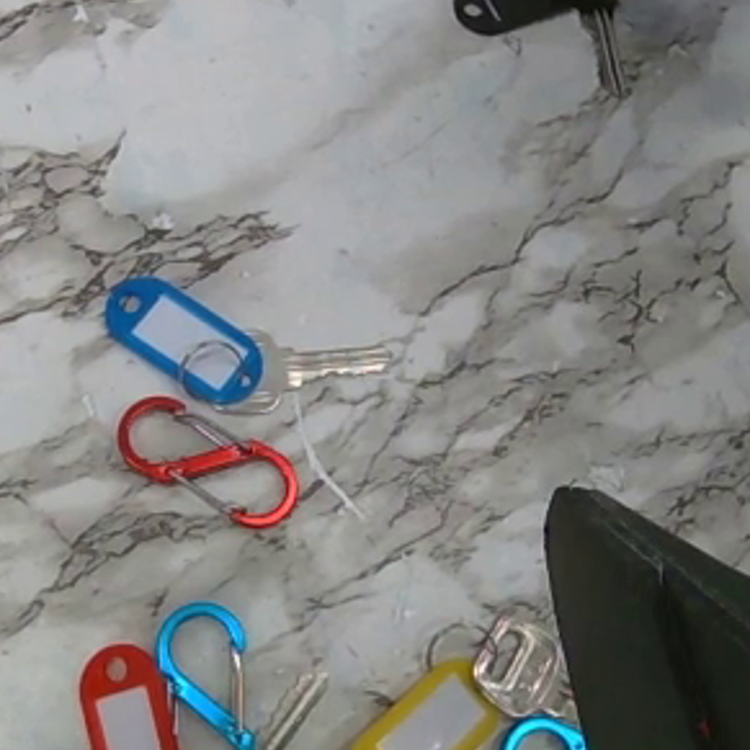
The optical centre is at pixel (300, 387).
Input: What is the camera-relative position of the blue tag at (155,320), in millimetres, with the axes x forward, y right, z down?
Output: (284, -41, -19)
